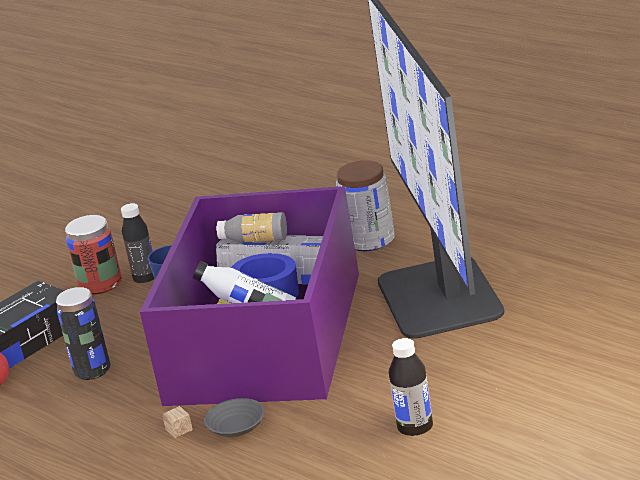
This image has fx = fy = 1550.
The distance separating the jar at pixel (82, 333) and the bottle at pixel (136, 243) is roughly 1.0 feet.
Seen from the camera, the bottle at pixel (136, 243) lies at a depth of 8.9 feet.
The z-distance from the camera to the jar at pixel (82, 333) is 8.0 feet.
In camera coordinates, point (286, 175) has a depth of 10.1 feet.
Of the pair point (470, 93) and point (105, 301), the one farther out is point (470, 93).
